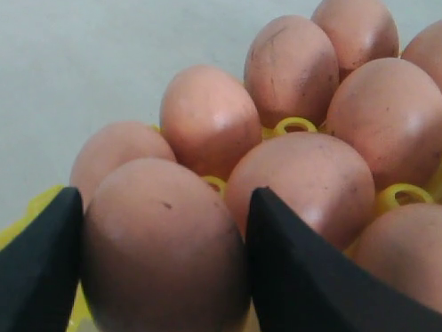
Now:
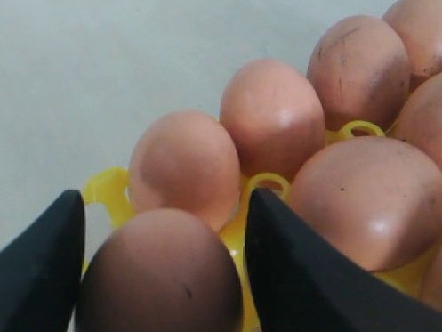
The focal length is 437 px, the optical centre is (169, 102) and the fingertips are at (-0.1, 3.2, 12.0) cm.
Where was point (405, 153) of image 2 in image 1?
[327, 146]
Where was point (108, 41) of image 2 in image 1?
[58, 57]
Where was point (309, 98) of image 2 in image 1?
[241, 100]
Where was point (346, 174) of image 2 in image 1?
[271, 171]
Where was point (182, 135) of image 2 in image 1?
[118, 146]
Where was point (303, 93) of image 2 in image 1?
[235, 95]
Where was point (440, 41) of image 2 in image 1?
[365, 34]
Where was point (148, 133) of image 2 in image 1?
[87, 146]
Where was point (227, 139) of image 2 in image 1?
[163, 145]
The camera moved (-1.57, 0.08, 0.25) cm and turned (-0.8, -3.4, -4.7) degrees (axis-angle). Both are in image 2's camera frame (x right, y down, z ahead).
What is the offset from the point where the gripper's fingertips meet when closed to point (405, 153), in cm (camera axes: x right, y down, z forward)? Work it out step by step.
Match in image 1: (327, 146)
Lens distortion: small
Corrected for the turn = (327, 146) rotated by (0.8, 3.4, 4.7) degrees = (353, 155)
Parallax in x = 353 - 405 = -52 px
Pixels from centre = 353 - 169 = 184 px
Depth = (focal length * move right - pixels from centre * move ahead) / parallax = (437 * (-1.57) - 184 * 0.25) / (-52) = (-686.09 - 46) / (-52) = -732.09 / (-52) = 14.1 cm
Right of the camera = (x - centre x) * depth / focal length = (405 - 169) * 14.1 / 437 = 7.6 cm
Down from the camera = (y - centre y) * depth / focal length = (153 - 102) * 14.1 / 437 = 1.6 cm
From the fingertips = (right, down, depth) - fingertips = (7.6, 1.6, 14.1) - (-0.1, 3.2, 12.0) = (7.7, -1.6, 2.1) cm
Is that point where the fingertips would close? no
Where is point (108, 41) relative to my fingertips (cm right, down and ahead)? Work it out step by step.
Match in image 1: (58, 57)
Lens distortion: small
Corrected for the turn = (58, 57) rotated by (0.8, 3.4, 4.7) degrees = (89, 44)
Parallax in x = 89 - 108 = -19 px
Pixels from centre = 89 - 169 = -80 px
Depth = (focal length * move right - pixels from centre * move ahead) / parallax = (437 * (-1.57) - (-80) * 0.25) / (-19) = (-686.09 - (-20)) / (-19) = -666.09 / (-19) = 35.1 cm
Right of the camera = (x - centre x) * depth / focal length = (108 - 169) * 35.1 / 437 = -4.9 cm
Down from the camera = (y - centre y) * depth / focal length = (41 - 102) * 35.1 / 437 = -4.9 cm
From the fingertips = (right, down, depth) - fingertips = (-4.9, -4.9, 35.1) - (-0.1, 3.2, 12.0) = (-4.8, -8.1, 23.1) cm
Is that point where the fingertips would close? no
